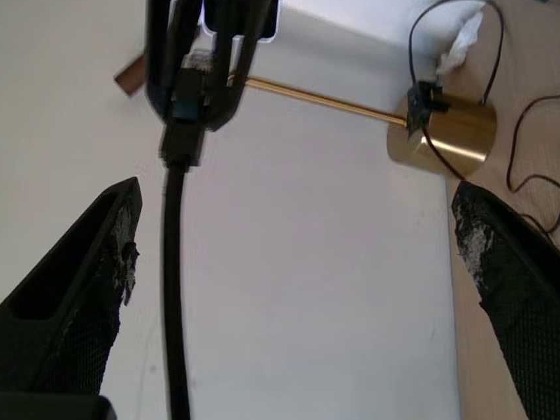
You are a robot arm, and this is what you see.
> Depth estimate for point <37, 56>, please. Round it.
23 inches from the camera.
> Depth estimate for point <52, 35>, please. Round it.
24 inches from the camera.
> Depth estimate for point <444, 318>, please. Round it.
23 inches from the camera.
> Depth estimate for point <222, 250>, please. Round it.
21 inches from the camera.
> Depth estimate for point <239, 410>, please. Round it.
18 inches from the camera.
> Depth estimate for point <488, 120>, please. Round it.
23 inches from the camera.
